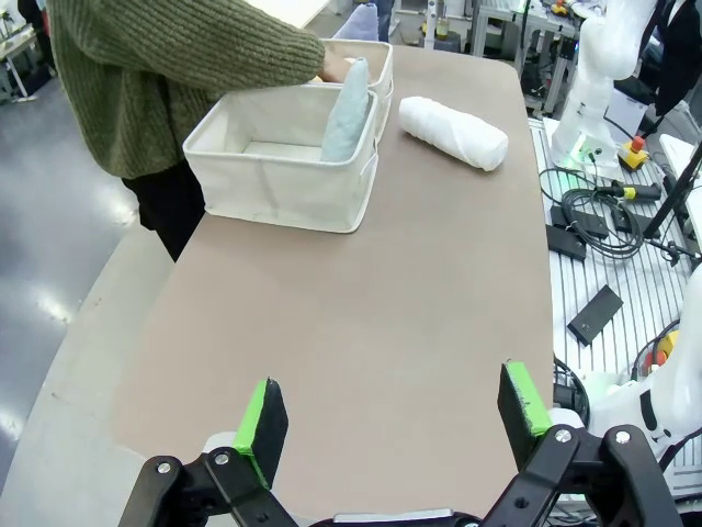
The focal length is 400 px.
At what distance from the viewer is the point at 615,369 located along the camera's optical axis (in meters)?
0.620

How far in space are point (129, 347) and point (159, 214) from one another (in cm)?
92.5

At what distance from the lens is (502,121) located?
824mm

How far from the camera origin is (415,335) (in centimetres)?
53.2

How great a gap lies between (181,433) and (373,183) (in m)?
0.514

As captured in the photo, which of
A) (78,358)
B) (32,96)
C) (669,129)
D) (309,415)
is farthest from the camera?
(32,96)

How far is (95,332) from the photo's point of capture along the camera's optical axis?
151.2 cm

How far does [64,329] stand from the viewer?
1.526 m

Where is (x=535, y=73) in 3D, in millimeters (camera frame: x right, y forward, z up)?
(1382, 2477, 1443)

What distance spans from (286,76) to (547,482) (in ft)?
2.155

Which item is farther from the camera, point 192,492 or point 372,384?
point 372,384

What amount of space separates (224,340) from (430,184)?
44.2cm

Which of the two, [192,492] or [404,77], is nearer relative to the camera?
[192,492]

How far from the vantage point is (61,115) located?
2.758 m

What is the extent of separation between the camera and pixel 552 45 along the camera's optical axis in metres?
2.360

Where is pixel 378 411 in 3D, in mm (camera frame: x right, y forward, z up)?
(37, 472, -178)

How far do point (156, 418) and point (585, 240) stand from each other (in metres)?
0.894

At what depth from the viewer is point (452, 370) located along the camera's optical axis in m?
0.500

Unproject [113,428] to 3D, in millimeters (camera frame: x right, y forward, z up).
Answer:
(-325, 448, -221)

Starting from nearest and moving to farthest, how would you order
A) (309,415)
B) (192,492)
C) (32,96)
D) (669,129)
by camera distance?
(192,492) < (309,415) < (669,129) < (32,96)

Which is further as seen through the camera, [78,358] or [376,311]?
[78,358]

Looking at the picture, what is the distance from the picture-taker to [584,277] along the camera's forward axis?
29.68 inches

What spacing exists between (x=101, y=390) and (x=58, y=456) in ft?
1.184
